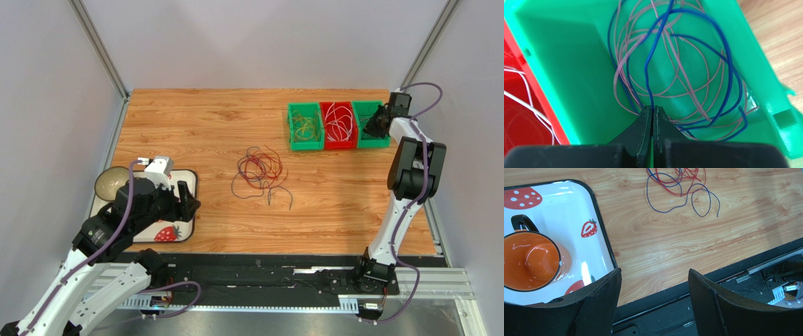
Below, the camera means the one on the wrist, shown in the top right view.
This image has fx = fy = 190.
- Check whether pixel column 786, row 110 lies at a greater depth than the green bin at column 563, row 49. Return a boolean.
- false
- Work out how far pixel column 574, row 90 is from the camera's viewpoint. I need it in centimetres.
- Its depth is about 13.3 cm.
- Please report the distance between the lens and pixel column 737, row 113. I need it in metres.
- About 0.156 m.
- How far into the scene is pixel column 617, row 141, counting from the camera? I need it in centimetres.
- It's 8.1 cm away.
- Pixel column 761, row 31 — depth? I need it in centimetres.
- That's 14.0 cm.
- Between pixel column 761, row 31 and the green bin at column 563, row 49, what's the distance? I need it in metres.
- Somewhere around 0.145 m.
